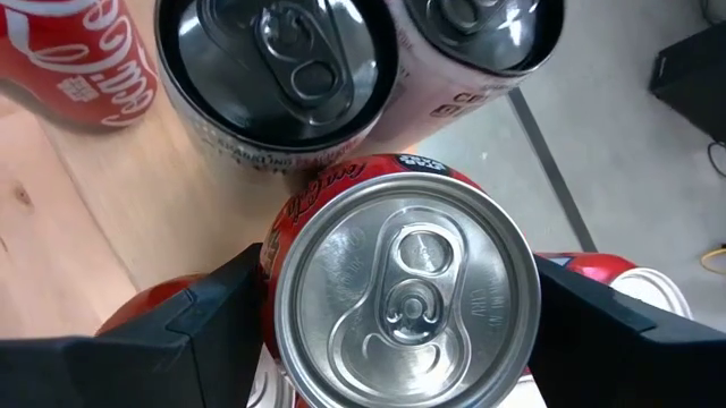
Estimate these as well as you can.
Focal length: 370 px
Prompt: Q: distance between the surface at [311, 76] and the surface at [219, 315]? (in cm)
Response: ~5.4 cm

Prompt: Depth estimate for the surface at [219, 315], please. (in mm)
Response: ~69 mm

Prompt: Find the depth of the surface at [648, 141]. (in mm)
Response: ~1768 mm

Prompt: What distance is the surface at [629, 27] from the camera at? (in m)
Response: ~1.836 m

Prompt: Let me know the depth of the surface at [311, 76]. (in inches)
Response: ~3.3 in

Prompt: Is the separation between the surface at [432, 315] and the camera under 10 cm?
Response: yes

